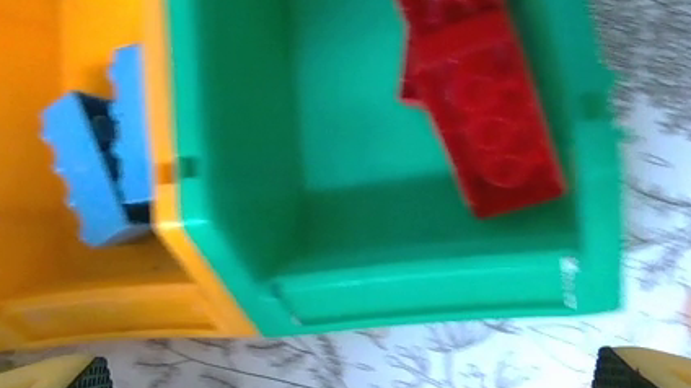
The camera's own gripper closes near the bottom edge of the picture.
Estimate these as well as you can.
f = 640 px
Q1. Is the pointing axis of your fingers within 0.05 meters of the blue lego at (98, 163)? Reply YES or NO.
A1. NO

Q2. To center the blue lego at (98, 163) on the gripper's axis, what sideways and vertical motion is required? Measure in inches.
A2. Move the gripper 3.9 inches left and 1.8 inches down.

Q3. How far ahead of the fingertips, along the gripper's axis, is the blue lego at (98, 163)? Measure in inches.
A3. 6.2 inches forward.

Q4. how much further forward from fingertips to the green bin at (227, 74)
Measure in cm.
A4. Around 12.6 centimeters forward.

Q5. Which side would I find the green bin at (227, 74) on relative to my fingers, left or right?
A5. Confirmed: left.

